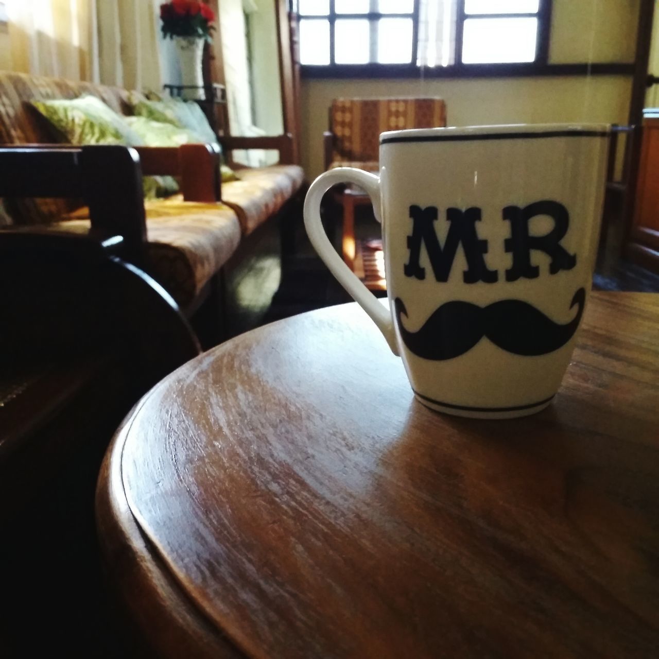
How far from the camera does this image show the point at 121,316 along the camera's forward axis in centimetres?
79

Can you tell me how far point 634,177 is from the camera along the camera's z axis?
2.94m

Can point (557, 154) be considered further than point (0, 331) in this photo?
No

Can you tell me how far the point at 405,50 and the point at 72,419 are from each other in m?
3.78

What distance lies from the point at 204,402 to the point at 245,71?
406 cm

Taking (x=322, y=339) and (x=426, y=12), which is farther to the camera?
(x=426, y=12)

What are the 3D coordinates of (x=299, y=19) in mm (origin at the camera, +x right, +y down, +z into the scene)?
(-183, -1914, 3896)

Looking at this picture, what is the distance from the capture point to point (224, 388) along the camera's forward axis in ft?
1.19

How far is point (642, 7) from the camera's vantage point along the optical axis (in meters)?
3.63

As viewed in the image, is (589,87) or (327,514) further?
(589,87)

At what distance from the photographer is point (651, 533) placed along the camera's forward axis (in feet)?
0.74

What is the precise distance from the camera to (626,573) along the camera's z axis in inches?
8.0

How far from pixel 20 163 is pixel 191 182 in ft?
2.08

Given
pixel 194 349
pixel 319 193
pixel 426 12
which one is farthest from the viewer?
pixel 426 12

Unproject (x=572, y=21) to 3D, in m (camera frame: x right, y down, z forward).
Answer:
(1.46, -1.85, 3.80)

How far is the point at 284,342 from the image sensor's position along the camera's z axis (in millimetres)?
448

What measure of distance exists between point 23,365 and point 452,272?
2.04ft

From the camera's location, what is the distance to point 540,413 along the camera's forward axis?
0.32 m

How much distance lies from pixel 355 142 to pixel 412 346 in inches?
141

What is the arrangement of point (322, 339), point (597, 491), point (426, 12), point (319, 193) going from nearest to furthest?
point (597, 491) < point (319, 193) < point (322, 339) < point (426, 12)

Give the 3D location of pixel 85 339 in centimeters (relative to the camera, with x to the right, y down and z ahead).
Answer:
(-31, 1, 81)

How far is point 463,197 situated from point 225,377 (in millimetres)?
182

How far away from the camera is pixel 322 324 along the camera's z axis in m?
0.49
